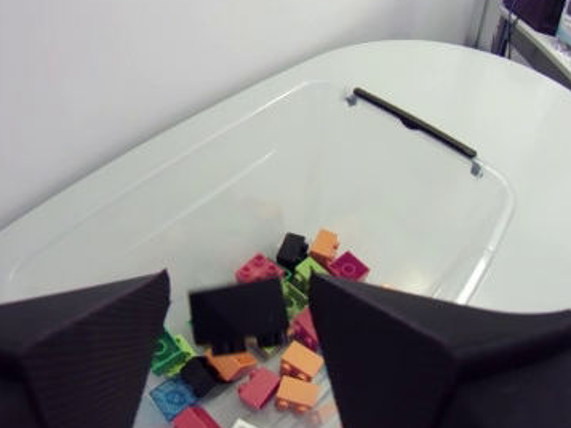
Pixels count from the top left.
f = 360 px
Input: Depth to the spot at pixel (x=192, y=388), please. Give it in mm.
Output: 264 mm.
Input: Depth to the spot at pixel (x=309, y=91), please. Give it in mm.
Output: 277 mm.
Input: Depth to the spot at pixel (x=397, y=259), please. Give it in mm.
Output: 334 mm.
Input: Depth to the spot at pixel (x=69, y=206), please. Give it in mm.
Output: 417 mm.
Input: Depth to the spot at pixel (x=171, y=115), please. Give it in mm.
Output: 524 mm.
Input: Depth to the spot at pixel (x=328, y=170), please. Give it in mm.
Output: 329 mm.
